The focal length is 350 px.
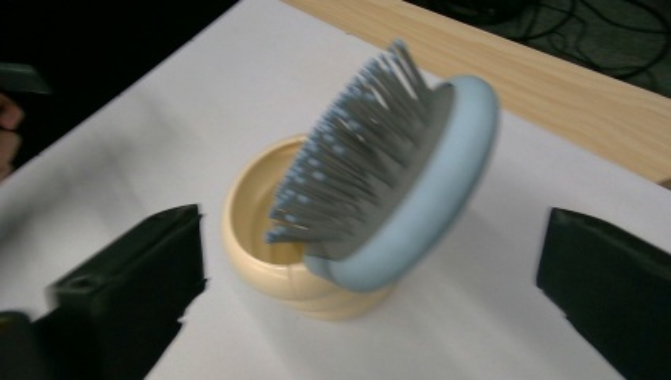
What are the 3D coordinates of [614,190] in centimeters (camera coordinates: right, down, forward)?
(19.7, 0.1, 24.1)

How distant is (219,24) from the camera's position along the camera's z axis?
1.611ft

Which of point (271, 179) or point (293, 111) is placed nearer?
point (271, 179)

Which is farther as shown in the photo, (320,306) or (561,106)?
(561,106)

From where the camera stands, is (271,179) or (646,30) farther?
(646,30)

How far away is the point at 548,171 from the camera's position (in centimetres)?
26.0

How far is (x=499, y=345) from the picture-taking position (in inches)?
8.45

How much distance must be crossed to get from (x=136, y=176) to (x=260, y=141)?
0.150 metres

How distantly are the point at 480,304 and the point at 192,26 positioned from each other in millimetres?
617

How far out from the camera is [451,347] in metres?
0.221

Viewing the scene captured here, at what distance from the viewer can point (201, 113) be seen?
0.405 meters

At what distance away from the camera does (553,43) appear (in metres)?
1.182

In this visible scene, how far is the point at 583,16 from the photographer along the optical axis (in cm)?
120.3

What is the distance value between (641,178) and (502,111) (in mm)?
109

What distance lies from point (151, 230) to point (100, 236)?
0.346 metres

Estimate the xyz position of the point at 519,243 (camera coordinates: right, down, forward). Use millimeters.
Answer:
(130, 37, 241)

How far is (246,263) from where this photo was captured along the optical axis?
0.178 meters

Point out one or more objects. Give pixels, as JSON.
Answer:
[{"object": "brush", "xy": [396, 182]}]
